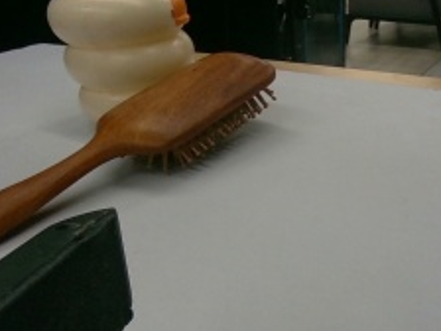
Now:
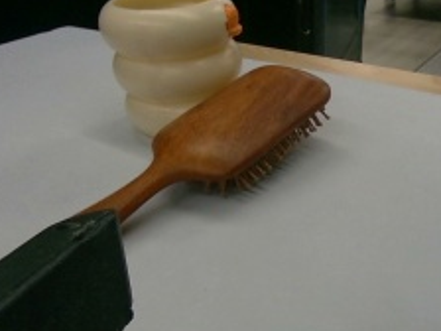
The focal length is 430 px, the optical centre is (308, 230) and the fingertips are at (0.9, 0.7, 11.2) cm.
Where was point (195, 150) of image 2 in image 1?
[134, 125]
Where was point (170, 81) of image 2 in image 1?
[117, 68]
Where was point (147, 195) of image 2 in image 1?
[85, 170]
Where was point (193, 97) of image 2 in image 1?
[142, 84]
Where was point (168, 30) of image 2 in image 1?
[112, 15]
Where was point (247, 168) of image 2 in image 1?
[187, 141]
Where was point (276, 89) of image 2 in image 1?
[220, 70]
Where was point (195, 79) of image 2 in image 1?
[143, 66]
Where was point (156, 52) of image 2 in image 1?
[102, 38]
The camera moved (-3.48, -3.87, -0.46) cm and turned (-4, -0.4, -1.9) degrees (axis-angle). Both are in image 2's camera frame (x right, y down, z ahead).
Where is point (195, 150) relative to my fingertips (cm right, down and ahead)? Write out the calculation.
In image 1: (134, 125)
Lens distortion: small
Corrected for the turn = (134, 125) rotated by (4, 0.4, 1.9) degrees = (138, 87)
Parallax in y = 87 - 150 = -63 px
Pixels from centre = 87 - 230 = -143 px
Depth = (focal length * move down - pixels from centre * move ahead) / parallax = (430 * (-3.87) - (-143) * (-0.46)) / (-63) = (-1664.1 - 65.78) / (-63) = -1729.88 / (-63) = 27.5 cm
Right of the camera = (x - centre x) * depth / focal length = (195 - 308) * 27.5 / 430 = -7.2 cm
Down from the camera = (y - centre y) * depth / focal length = (150 - 230) * 27.5 / 430 = -5.1 cm
Offset = (right, down, depth) - fingertips = (-7.2, -5.1, 27.5) - (0.9, 0.7, 11.2) = (-8.1, -5.8, 16.3) cm
Between the fingers? no
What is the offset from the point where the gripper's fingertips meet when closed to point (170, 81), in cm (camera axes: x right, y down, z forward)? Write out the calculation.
In image 1: (117, 68)
Lens distortion: small
Corrected for the turn = (117, 68) rotated by (4, 0.4, 1.9) degrees = (121, 27)
Parallax in y = 27 - 81 = -54 px
Pixels from centre = 27 - 230 = -203 px
Depth = (focal length * move down - pixels from centre * move ahead) / parallax = (430 * (-3.87) - (-203) * (-0.46)) / (-54) = (-1664.1 - 93.38) / (-54) = -1757.48 / (-54) = 32.5 cm
Right of the camera = (x - centre x) * depth / focal length = (170 - 308) * 32.5 / 430 = -10.4 cm
Down from the camera = (y - centre y) * depth / focal length = (81 - 230) * 32.5 / 430 = -11.3 cm
Offset = (right, down, depth) - fingertips = (-10.4, -11.3, 32.5) - (0.9, 0.7, 11.2) = (-11.3, -12.0, 21.3) cm
Between the fingers? no
